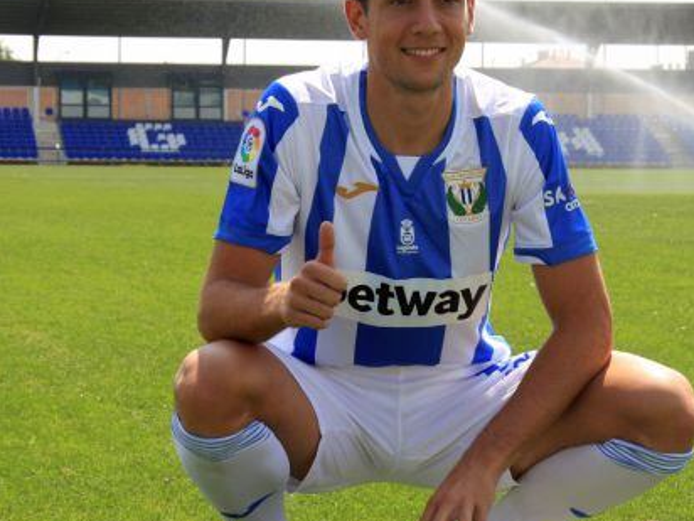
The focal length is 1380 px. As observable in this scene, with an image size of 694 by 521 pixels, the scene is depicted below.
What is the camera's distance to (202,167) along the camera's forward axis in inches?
1807

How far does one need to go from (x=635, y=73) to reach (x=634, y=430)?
5567cm

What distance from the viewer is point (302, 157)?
3225mm

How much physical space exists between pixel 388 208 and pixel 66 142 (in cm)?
4700

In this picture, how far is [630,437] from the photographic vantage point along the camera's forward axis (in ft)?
10.0

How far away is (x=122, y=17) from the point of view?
49.2 meters

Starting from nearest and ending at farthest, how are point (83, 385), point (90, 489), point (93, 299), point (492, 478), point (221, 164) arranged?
point (492, 478) < point (90, 489) < point (83, 385) < point (93, 299) < point (221, 164)

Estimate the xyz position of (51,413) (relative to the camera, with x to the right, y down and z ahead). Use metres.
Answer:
(-1.18, 0.62, 5.60)

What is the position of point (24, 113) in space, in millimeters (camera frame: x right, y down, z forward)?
(-11777, -5359, 51225)

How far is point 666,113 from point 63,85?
2460cm

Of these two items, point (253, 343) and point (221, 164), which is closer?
point (253, 343)

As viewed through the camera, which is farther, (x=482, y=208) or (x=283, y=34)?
(x=283, y=34)

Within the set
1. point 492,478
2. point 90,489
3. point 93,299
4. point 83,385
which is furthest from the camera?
point 93,299

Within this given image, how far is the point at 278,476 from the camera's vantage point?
311cm

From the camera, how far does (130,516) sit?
162 inches

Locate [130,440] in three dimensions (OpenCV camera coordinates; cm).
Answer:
(-79, 66, 512)

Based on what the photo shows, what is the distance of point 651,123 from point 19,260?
4545 centimetres

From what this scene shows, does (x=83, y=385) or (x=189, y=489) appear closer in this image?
(x=189, y=489)

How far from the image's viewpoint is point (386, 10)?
3076 mm

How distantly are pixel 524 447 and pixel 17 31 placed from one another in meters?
48.7

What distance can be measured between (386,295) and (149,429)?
233 cm

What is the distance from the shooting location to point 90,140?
49.4 m

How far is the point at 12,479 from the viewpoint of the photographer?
456cm
